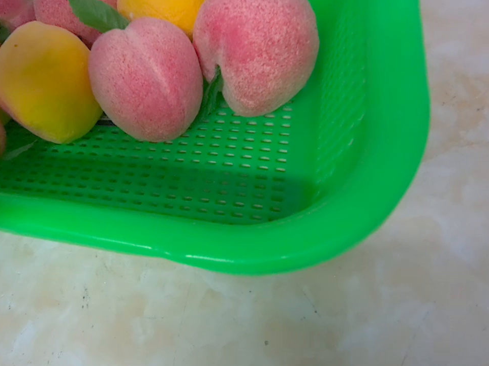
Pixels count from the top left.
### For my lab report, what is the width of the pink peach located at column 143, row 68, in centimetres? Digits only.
6.9

